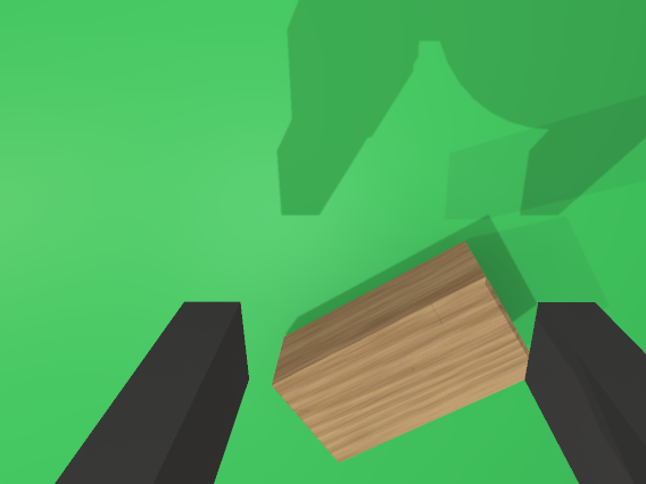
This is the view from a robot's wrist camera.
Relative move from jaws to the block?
right: 0.3 inches / down: 1.2 inches / forward: 1.2 inches
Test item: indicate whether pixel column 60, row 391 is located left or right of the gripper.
left
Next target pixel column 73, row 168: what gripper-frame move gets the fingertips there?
left: 4.3 inches / up: 1.1 inches / forward: 2.4 inches
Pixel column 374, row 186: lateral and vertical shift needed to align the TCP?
left: 0.0 inches / up: 0.8 inches
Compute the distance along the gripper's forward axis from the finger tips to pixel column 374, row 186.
2.4 inches
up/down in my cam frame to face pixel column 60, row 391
down
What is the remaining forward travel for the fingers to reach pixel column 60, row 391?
2.4 inches
